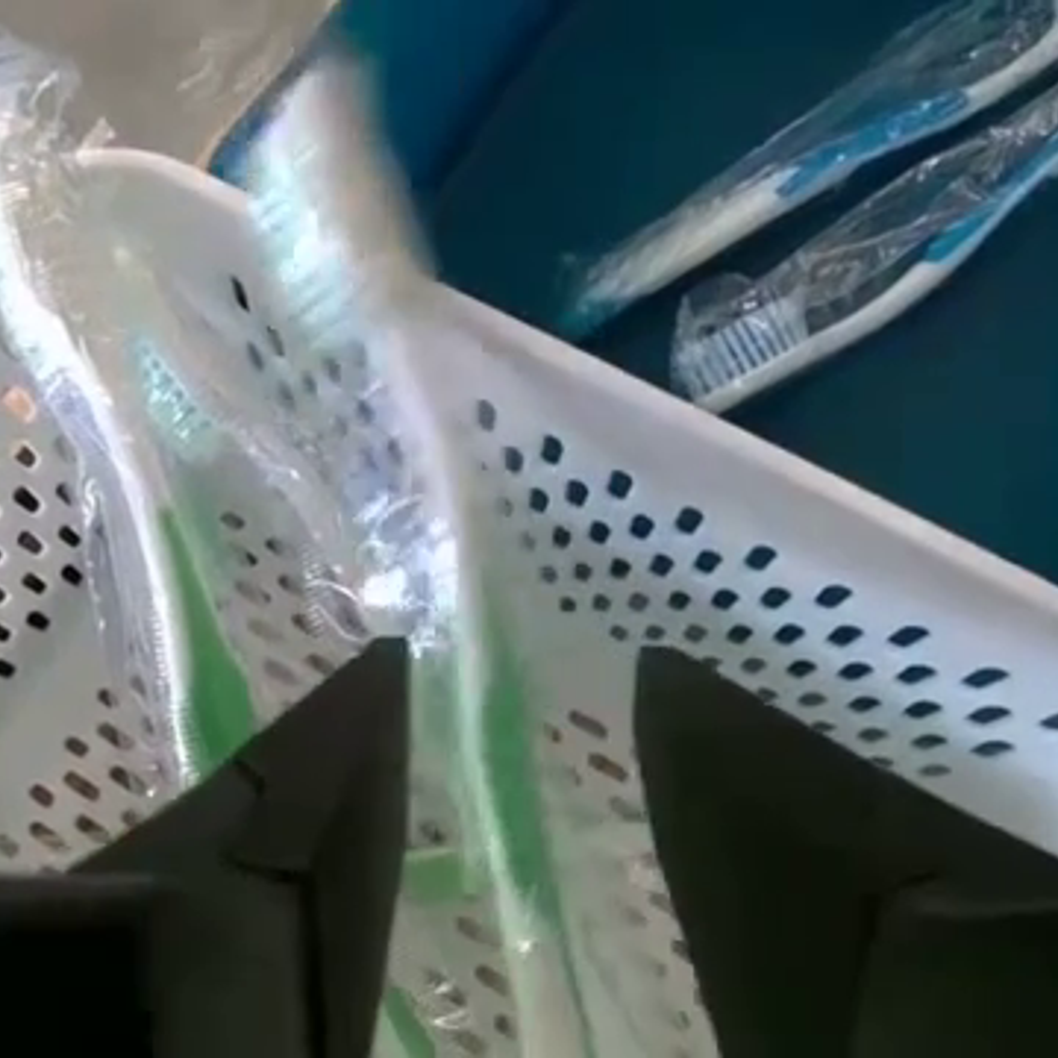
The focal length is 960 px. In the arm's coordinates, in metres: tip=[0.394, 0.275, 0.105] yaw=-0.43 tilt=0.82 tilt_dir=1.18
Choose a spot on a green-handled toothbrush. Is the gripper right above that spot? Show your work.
Green-handled toothbrush: pixel (186, 692)
Going straight down, the gripper lands at: (526, 731)
Offset right in the image ≈ -0.044 m
Offset up in the image ≈ 0.005 m
Image right, in the arm's axes = (cos(yaw), sin(yaw)) = (cos(-0.43), sin(-0.43)) = (0.909, -0.417)
Image up, in the arm's axes = (-sin(yaw), cos(yaw)) = (0.417, 0.909)
Move = offset right × image right + offset up × image up = -0.044 × (0.909, -0.417) + 0.005 × (0.417, 0.909) = (-0.038, 0.023) m
Target = tip + move = (0.394, 0.275) + (-0.038, 0.023) = (0.356, 0.298) m
Length of the move = √((-0.038)² + 0.023²) = 0.044 m
Lined up (within 0.02 m)? 0.044 ≥ 0.02, so no
